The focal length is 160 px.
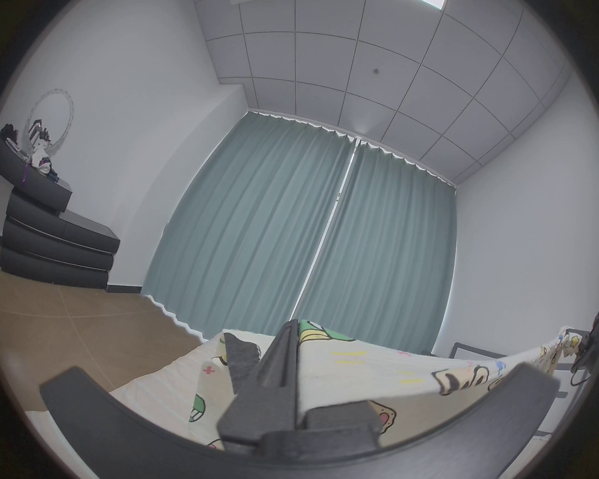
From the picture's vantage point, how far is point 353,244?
4.967 feet

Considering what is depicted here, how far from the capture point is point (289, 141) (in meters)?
1.844

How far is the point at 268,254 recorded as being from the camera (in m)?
1.495

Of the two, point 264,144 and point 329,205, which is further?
point 264,144

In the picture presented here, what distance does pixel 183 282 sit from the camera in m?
1.426

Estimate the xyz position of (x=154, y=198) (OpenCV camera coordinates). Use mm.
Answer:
(-1476, -425, 1291)

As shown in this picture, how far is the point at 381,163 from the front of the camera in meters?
1.775

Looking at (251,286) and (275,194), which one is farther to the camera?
(275,194)

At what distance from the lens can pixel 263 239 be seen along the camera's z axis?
5.018 feet

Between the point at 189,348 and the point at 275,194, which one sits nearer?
the point at 189,348

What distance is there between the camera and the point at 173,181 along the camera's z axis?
1.447 metres

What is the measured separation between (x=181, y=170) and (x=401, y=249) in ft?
8.341

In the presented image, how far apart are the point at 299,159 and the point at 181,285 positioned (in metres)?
1.905

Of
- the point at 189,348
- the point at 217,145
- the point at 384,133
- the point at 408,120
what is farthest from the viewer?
the point at 217,145

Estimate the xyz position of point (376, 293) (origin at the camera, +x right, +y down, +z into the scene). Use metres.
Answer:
(0.736, 0.517, 1.400)

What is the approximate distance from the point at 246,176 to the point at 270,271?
1089 mm

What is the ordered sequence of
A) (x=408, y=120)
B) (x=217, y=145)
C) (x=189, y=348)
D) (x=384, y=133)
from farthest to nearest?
(x=217, y=145)
(x=384, y=133)
(x=408, y=120)
(x=189, y=348)

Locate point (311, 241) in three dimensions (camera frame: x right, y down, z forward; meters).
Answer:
(0.126, 0.016, 1.522)

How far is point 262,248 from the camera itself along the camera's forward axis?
4.948ft

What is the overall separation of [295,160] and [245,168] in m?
0.590

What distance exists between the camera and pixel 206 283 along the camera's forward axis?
4.679 ft

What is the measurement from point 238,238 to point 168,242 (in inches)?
35.21

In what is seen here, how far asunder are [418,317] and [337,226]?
4.254 ft
